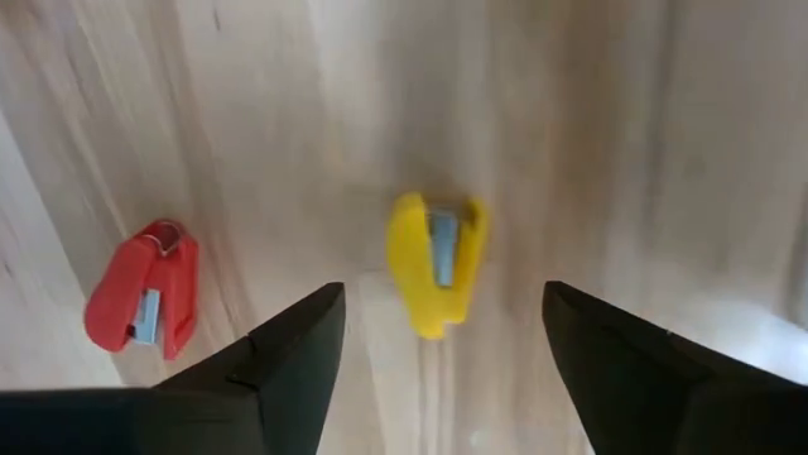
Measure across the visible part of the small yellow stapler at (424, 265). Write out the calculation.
True size ≈ 2.4 cm
Opposite edges: (389, 263), (476, 270)
Apparent size = √((476 - 389)² + (270 - 263)²) = 87 px
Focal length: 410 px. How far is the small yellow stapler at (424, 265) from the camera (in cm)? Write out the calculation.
Distance from the camera = focal length × true size / apparent size = 410 × 2.4 / 87 = 11.3 cm
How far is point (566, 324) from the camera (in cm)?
9.2
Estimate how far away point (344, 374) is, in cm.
13.8
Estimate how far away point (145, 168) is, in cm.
11.3
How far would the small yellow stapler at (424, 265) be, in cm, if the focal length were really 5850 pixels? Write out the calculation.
Distance from the camera = focal length × true size / apparent size = 5850 × 2.4 / 87 = 161.4 cm
